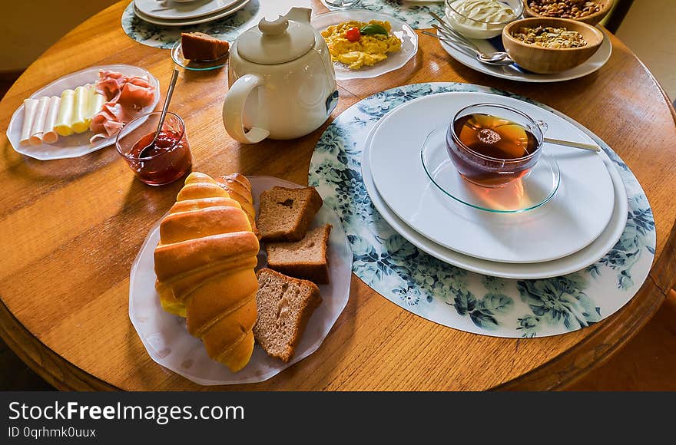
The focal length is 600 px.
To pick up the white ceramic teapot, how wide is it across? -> approximately 15.7 centimeters
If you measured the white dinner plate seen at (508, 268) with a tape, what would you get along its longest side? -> approximately 22.5 centimeters
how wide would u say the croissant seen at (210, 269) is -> approximately 8.8 centimeters
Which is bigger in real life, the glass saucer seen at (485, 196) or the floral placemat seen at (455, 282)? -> the floral placemat
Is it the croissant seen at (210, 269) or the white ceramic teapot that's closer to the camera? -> the croissant
